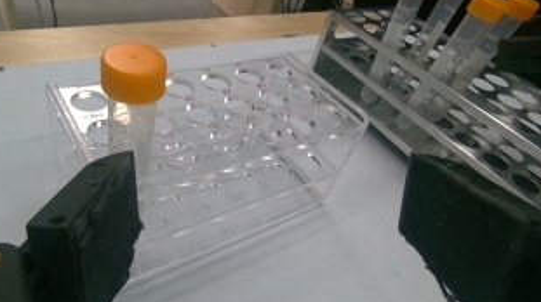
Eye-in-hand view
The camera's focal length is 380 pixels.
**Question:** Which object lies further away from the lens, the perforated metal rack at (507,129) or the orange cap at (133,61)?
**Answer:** perforated metal rack

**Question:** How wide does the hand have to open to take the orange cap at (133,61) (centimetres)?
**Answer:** 2.0

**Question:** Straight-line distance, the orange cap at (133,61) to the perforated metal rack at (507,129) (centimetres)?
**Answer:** 24.2

